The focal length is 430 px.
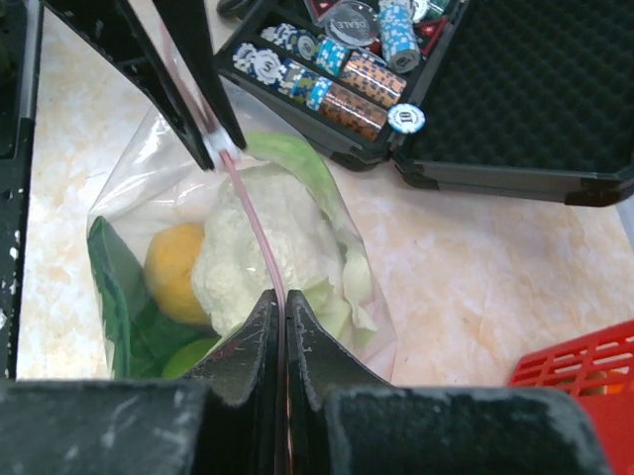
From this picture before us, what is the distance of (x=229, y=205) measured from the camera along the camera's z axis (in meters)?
0.187

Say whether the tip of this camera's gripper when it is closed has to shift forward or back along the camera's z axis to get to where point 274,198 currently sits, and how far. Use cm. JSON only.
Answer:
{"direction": "forward", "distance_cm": 3.3}

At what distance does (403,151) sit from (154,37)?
0.365 m

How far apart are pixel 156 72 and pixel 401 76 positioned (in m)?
0.429

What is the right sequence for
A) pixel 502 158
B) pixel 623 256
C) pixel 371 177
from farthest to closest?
pixel 623 256 > pixel 371 177 > pixel 502 158

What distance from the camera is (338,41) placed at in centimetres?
48.2

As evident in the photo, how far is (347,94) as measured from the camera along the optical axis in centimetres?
45.0

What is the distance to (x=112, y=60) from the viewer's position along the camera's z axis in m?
0.115

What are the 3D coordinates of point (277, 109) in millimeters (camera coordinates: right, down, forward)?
(-42, -137, 457)

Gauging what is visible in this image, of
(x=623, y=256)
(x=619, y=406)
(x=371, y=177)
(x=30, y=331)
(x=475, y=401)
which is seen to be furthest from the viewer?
(x=623, y=256)

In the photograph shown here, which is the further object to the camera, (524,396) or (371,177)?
(371,177)

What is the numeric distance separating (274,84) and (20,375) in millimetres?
363

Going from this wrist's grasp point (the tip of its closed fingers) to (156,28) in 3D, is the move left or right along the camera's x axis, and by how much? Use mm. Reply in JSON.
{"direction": "left", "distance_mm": 36}

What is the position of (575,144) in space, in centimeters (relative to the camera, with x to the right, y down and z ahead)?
(23.9, -8.6, 40.6)

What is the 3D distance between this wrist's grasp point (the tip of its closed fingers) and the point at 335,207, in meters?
0.065

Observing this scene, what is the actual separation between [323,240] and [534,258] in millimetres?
427

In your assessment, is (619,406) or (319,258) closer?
(319,258)

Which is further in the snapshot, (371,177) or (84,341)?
(371,177)

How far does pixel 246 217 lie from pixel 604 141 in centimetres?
36.8

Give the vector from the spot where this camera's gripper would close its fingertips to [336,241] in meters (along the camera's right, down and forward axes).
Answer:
(0.020, -0.020, 0.045)

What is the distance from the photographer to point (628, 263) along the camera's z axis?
56.2cm

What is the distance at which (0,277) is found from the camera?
1.213 ft

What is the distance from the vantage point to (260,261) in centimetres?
17.5

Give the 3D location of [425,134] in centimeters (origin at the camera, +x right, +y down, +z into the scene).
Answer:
(11.9, -11.4, 47.8)

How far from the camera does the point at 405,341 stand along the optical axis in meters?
0.449

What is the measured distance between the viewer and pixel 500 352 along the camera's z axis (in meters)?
0.472

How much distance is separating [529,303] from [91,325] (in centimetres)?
46.6
